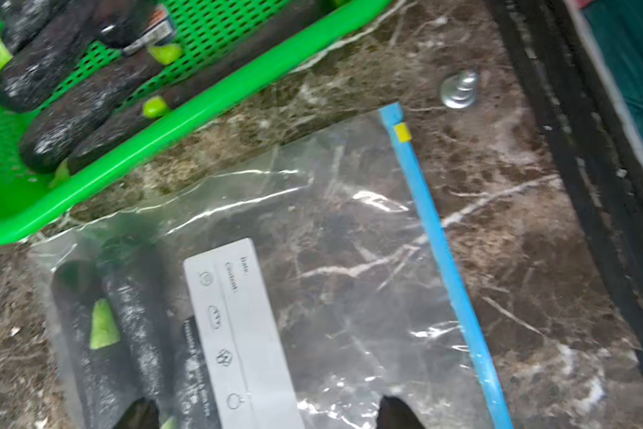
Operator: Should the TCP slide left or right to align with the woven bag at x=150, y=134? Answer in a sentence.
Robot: I don't see any woven bag in this image.
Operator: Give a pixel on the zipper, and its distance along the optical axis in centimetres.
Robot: x=459, y=305, 30 cm
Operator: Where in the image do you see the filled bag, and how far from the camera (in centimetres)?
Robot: x=368, y=249, 32 cm
